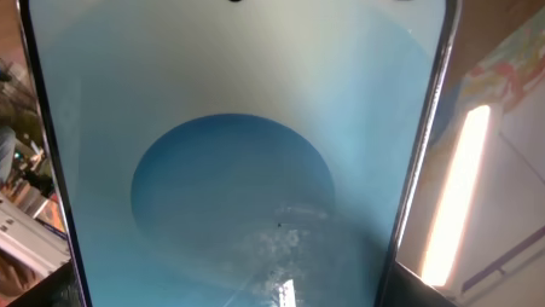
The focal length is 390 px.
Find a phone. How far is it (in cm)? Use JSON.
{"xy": [237, 69], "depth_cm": 6.6}
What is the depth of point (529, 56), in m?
2.576
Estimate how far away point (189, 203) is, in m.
0.077
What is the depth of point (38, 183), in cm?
194.0
